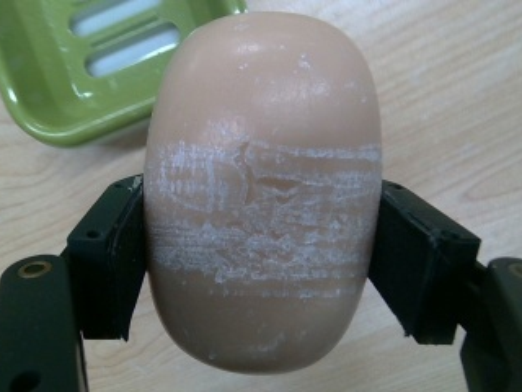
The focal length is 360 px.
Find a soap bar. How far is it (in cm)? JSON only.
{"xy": [263, 177], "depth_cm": 6.3}
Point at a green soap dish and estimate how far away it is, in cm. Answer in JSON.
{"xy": [79, 53], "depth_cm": 14.9}
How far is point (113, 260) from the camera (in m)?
0.066
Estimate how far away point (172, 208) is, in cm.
7.0
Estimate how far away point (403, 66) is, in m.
0.149
